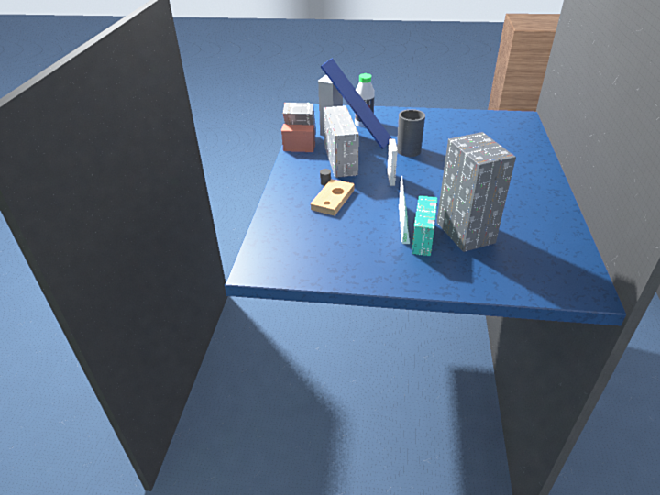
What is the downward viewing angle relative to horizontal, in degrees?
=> 39
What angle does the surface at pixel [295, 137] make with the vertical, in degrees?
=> 0
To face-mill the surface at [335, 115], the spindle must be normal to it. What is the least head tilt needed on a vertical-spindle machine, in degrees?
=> 0
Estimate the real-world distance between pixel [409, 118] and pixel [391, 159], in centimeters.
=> 20.0
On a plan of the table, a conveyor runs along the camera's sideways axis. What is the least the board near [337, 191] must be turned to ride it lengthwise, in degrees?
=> 66
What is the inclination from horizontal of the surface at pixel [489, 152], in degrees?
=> 0
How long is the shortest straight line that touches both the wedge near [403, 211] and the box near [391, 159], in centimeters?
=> 8.4
